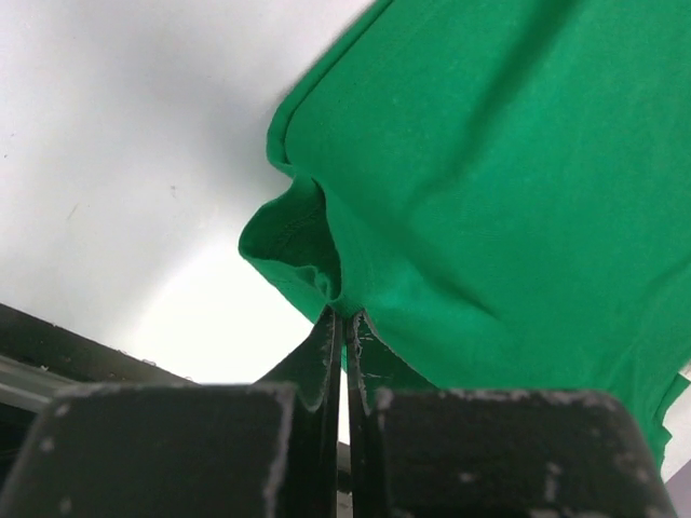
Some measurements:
### Is the spot at 105,353 nearer the camera than the spot at 601,355, or is it the reverse?
the spot at 105,353

### I want to know how far the spot at 105,353 is from the spot at 349,325. I need it in inches.
around 6.9 inches

### What is the distance between the camera and the spot at 566,127 in inches?
around 10.6 inches

### i need the depth for the spot at 502,49
I need it in inches.
around 8.9 inches

### what is distance of the spot at 592,142 to the camera
I need it in inches.
around 11.2 inches

### Is the spot at 429,294 or the spot at 349,325 the nearer one?
the spot at 349,325

